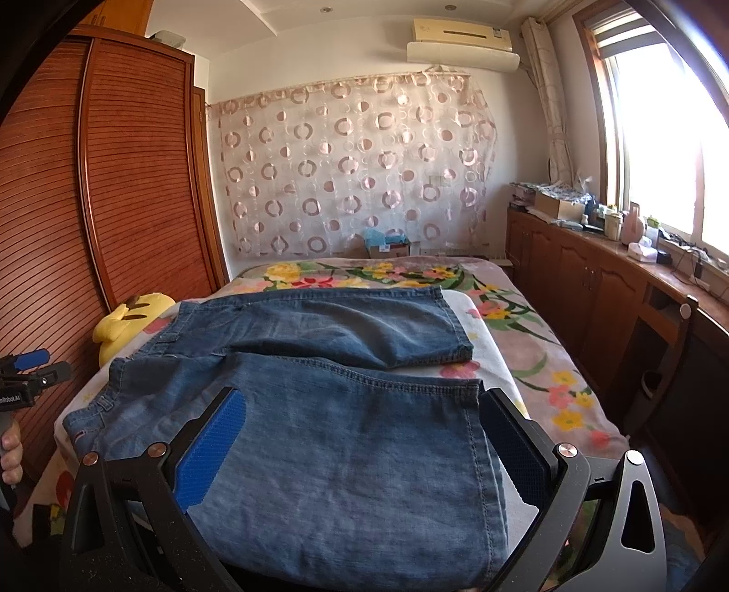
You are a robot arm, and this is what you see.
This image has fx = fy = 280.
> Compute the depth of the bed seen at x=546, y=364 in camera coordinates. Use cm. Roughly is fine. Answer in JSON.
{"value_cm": 65}
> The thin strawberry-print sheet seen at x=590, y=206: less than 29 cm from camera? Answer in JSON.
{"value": null}
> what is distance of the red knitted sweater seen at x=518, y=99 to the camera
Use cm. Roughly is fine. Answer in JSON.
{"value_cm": null}
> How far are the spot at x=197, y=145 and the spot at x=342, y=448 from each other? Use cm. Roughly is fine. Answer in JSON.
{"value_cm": 165}
